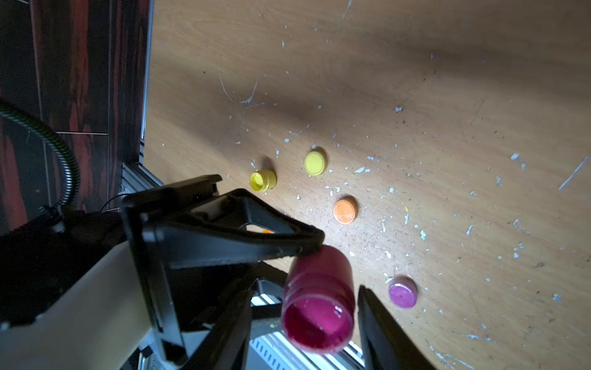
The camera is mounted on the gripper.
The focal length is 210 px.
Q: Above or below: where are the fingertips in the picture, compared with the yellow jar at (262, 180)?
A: Below.
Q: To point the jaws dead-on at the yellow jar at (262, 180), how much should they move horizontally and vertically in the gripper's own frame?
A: 2.3 inches to the left, 2.0 inches down.
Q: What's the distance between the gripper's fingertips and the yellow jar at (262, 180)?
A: About 9.4 inches.
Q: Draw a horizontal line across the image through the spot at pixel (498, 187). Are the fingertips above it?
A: No.
